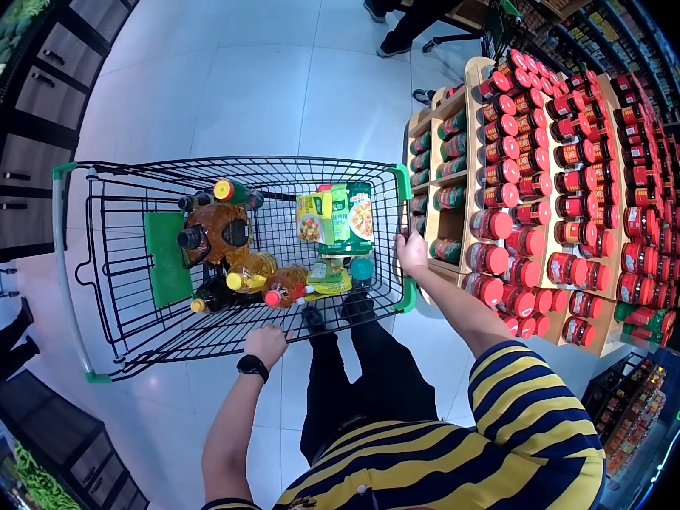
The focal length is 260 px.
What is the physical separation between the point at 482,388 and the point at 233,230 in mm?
689

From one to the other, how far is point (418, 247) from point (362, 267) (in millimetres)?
251

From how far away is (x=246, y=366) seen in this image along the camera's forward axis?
1.498 feet

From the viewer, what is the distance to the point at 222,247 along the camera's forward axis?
648 millimetres

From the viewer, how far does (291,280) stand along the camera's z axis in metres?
0.697

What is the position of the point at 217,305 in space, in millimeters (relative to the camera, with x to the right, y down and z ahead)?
(-347, 145, 680)

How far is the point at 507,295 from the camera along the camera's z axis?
0.632 m

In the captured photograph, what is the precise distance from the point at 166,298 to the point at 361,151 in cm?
107.7

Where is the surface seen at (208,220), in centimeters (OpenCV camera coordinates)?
(-33.2, -8.7, 60.2)

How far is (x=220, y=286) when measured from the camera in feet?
2.255

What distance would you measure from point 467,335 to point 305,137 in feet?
3.848

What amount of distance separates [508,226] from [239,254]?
78.9 centimetres

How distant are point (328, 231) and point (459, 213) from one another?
1.666ft

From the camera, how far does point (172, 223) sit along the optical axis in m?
0.626

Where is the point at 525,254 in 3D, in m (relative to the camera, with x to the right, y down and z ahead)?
(0.530, 0.001, 0.612)

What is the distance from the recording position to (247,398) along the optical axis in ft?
1.310

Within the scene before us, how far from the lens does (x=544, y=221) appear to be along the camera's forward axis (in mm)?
543

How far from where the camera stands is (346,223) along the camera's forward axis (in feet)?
2.467
